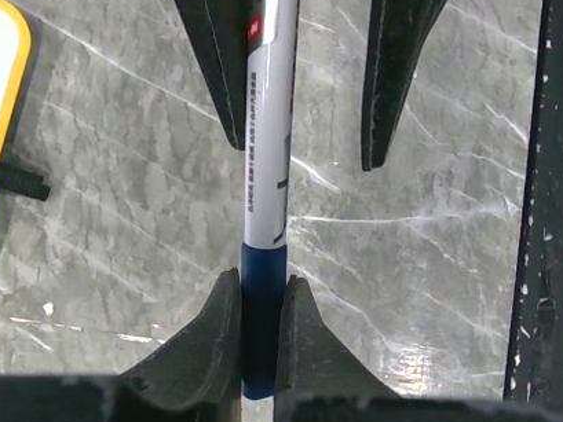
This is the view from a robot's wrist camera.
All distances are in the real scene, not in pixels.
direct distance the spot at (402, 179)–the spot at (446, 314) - 3 inches
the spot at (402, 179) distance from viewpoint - 12 inches
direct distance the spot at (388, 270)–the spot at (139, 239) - 6 inches
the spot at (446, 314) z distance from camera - 11 inches
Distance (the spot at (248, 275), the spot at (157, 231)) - 7 inches
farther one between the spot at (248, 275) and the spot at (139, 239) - The spot at (139, 239)
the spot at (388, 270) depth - 12 inches
